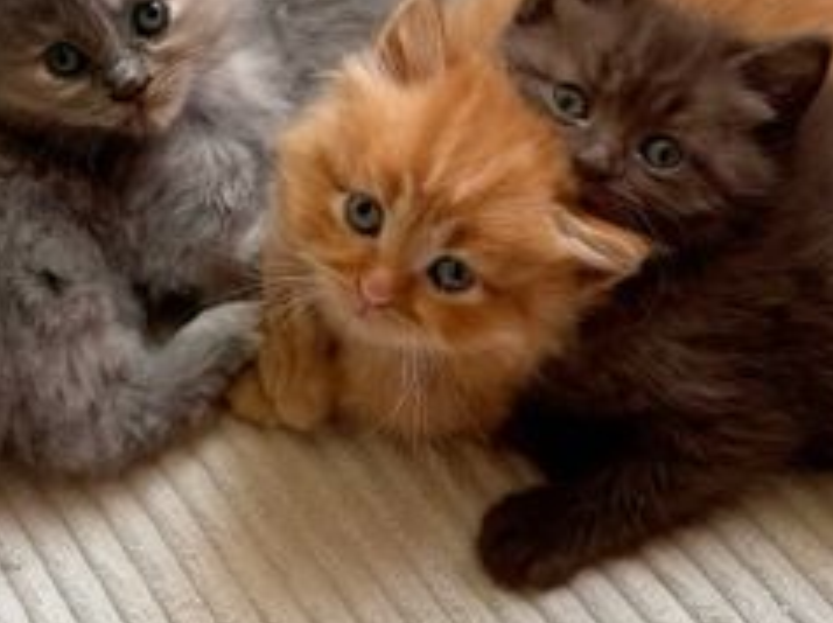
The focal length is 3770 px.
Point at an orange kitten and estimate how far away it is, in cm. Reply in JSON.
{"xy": [421, 246], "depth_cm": 95.7}
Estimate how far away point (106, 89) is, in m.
1.009
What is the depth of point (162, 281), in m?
1.034
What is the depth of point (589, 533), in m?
0.969
